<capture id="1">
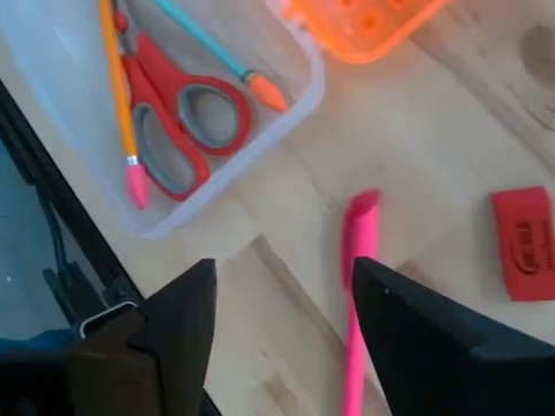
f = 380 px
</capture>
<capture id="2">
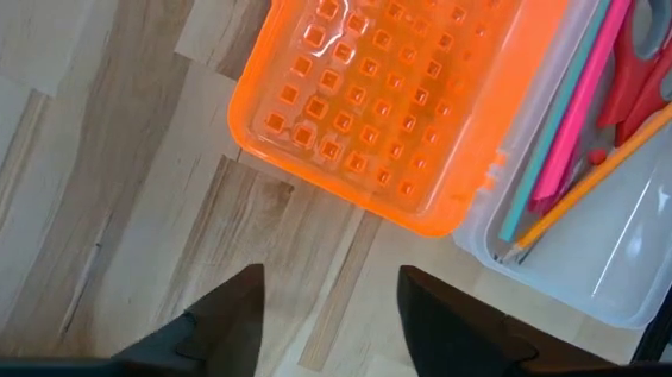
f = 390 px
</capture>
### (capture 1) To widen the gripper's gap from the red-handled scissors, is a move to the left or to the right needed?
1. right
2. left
1

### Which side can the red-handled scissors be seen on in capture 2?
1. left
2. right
2

